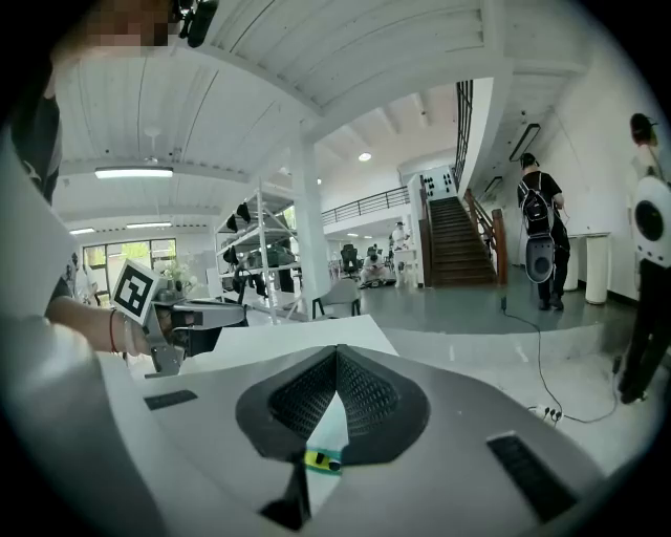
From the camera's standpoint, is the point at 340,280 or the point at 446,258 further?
the point at 446,258

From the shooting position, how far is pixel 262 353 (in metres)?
0.425

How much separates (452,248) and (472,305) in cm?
221.9

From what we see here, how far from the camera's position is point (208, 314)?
17.6 cm

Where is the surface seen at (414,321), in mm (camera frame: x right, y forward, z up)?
(808, 1522, -558)

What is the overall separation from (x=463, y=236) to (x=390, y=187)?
13.534 feet

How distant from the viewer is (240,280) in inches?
58.25

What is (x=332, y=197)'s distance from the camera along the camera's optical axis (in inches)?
295.30

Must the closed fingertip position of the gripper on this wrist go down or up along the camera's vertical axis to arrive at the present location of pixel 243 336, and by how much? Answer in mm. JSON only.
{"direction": "down", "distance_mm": 217}

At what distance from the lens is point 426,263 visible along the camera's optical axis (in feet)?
8.839

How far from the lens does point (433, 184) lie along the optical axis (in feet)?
19.976

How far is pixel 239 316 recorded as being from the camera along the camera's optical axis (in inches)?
8.24

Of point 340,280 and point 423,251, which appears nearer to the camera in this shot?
point 340,280

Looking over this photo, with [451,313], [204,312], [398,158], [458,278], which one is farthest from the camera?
[398,158]

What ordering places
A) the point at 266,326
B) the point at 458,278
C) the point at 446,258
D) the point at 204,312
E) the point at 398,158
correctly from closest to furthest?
the point at 204,312 < the point at 266,326 < the point at 458,278 < the point at 446,258 < the point at 398,158

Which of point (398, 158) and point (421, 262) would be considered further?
point (398, 158)

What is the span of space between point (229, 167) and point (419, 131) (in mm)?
7107

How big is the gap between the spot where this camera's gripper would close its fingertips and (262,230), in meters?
1.600

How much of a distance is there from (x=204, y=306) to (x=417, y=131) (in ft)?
26.974

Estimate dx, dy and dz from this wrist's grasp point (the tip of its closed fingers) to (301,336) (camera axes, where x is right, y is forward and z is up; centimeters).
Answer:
(-12.2, 43.5, -19.3)

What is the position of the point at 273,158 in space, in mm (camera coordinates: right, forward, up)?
(-963, 2024, 1643)

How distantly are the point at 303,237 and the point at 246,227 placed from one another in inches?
42.15

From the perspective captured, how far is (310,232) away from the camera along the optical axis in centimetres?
169.9

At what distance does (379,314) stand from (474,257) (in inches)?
101.29

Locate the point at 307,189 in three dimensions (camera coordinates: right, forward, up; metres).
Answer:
(-0.337, 1.693, 0.900)

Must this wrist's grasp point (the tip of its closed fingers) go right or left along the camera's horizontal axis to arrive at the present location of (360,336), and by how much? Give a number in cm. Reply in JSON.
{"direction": "right", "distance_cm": 8.2}

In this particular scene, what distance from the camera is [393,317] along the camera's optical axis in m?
1.744
